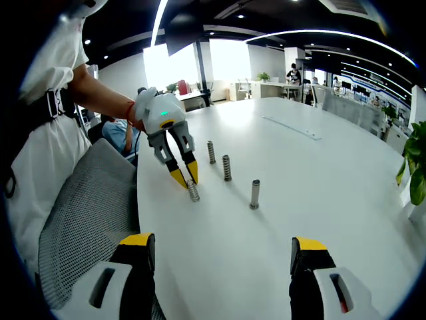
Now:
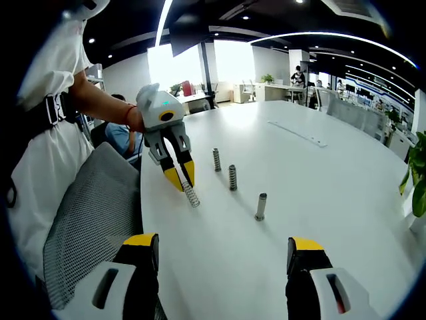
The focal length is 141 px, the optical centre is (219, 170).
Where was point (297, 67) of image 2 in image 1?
[293, 65]
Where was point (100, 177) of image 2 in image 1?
[97, 172]
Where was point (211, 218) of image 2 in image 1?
[207, 209]
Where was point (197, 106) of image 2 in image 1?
[193, 105]
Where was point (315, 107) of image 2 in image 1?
[311, 104]
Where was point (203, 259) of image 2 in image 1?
[199, 249]
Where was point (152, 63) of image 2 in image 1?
[147, 63]
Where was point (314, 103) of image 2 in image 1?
[310, 100]
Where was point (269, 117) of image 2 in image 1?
[265, 113]
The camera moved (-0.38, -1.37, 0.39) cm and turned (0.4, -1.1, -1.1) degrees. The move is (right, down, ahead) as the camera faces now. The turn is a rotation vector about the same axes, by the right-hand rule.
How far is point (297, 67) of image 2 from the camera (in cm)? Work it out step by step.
Same point in image 1: (293, 65)
Lens distortion: too large to triangulate
Depth by eye ≈ 298.7 cm
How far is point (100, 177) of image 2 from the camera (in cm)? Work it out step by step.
Same point in image 1: (97, 172)
Lens distortion: too large to triangulate
Depth by eye ≈ 23.8 cm
